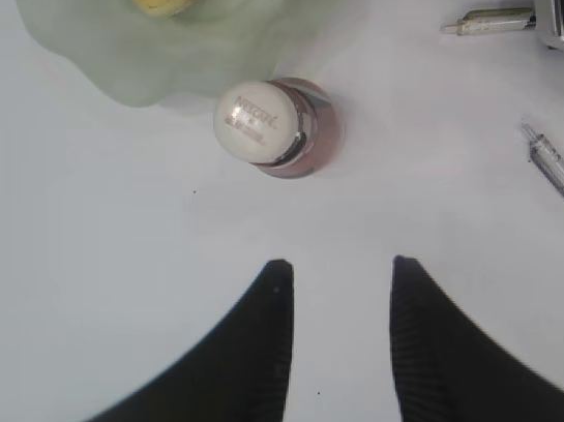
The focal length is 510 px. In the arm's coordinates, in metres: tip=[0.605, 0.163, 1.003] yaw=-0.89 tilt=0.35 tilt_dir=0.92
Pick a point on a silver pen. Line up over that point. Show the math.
Silver pen: pixel (548, 160)
Going straight down, the gripper lands at: (364, 197)
Gap right in the picture ~ 0.122 m
Gap up in the picture ~ 0.027 m
Picture right, in the arm's axes = (cos(yaw), sin(yaw)) = (cos(-0.89), sin(-0.89)) = (0.629, -0.777)
Picture up, in the arm's axes = (-sin(yaw), cos(yaw)) = (0.777, 0.629)
Move = gap right * picture right + gap up * picture up = 0.122 * (0.629, -0.777) + 0.027 * (0.777, 0.629) = (0.098, -0.078) m
New position = tip + move = (0.605, 0.163) + (0.098, -0.078) = (0.703, 0.085) m
Length of the move = sqrt(0.098**2 + (-0.078)**2) = 0.125 m
Lined up before moving (within 0.02 m)? 0.125 >= 0.02, so no
